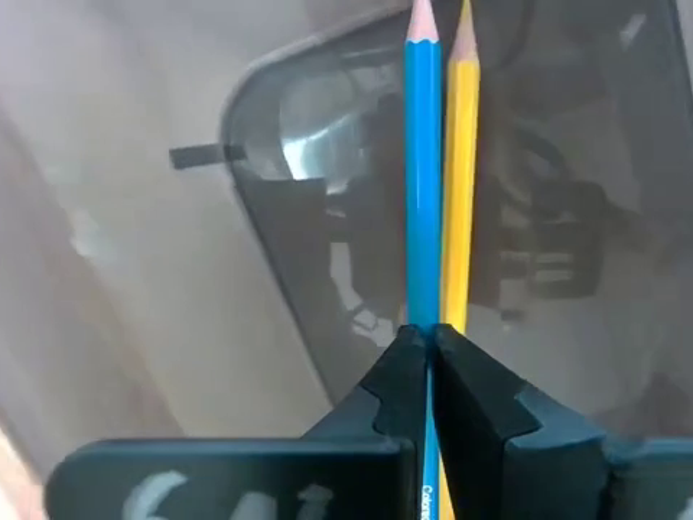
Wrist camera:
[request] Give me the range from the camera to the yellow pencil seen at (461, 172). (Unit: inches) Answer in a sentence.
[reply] In camera coordinates, the yellow pencil seen at (461, 172) has a depth of 4.6 in.
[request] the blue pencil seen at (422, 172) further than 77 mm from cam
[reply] Yep.
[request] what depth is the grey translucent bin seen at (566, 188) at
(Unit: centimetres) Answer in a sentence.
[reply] The grey translucent bin seen at (566, 188) lies at roughly 12.6 cm from the camera.
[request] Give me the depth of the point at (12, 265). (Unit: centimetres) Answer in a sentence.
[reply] From where the picture was taken, the point at (12, 265) is about 15.1 cm away.
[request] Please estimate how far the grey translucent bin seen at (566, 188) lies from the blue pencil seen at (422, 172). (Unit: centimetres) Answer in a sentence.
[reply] The grey translucent bin seen at (566, 188) and the blue pencil seen at (422, 172) are 5.4 cm apart.
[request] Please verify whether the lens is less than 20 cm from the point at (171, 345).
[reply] Yep.
